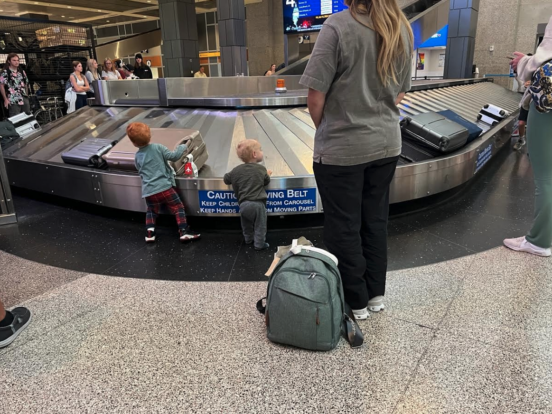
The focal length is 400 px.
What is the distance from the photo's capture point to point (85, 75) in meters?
8.86

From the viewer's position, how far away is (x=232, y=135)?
4.16 metres

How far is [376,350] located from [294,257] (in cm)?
58

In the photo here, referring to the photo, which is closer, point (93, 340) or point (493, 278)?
point (93, 340)

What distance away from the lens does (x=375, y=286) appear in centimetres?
212

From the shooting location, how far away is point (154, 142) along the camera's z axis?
3628mm

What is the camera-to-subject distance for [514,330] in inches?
78.5

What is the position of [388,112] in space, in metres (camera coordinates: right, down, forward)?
(0.53, -0.44, 1.86)

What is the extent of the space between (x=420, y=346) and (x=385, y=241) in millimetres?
524

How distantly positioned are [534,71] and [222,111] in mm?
3269

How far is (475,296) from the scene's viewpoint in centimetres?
233

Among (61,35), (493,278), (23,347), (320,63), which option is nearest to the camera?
(320,63)

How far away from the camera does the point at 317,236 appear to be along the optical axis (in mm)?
3373

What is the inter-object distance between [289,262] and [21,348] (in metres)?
1.42

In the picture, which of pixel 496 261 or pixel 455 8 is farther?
pixel 455 8

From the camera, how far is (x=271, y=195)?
3.31 metres

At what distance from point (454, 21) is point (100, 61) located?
689 inches

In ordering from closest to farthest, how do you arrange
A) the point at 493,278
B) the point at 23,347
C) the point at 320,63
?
the point at 320,63 < the point at 23,347 < the point at 493,278

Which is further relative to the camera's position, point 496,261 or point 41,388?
point 496,261

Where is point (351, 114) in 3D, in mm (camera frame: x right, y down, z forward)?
(335, -410, 1762)

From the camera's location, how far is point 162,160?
3.29 m

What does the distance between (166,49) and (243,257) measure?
38.8ft

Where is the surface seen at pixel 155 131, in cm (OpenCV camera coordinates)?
(-116, -73, 383)
